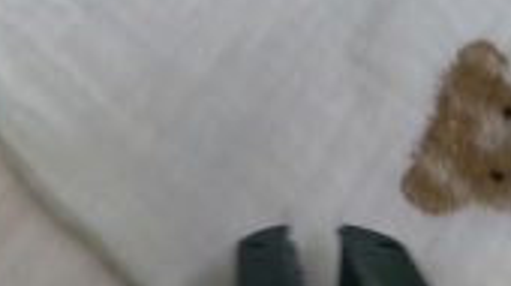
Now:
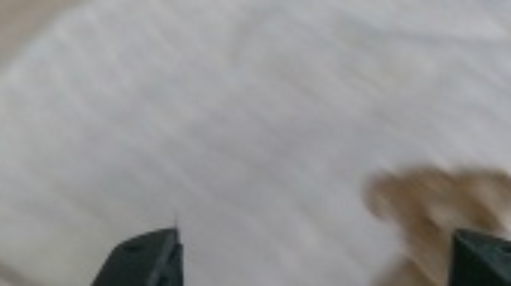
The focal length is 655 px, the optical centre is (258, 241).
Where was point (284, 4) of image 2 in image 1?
out of view
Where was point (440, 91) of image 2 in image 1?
out of view
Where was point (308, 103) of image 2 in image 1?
out of view
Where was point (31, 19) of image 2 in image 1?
out of view
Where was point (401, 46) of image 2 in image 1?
out of view
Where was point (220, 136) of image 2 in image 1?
out of view
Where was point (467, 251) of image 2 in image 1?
on the gripper
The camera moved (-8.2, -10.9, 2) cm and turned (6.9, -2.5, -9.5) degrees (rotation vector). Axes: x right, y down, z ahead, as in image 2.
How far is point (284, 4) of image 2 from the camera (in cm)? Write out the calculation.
In image 1: out of view, so can't triangulate
Depth by eye ≈ 19.1 cm
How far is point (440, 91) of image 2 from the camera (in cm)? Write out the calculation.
In image 1: out of view, so can't triangulate
Depth by eye ≈ 17.9 cm
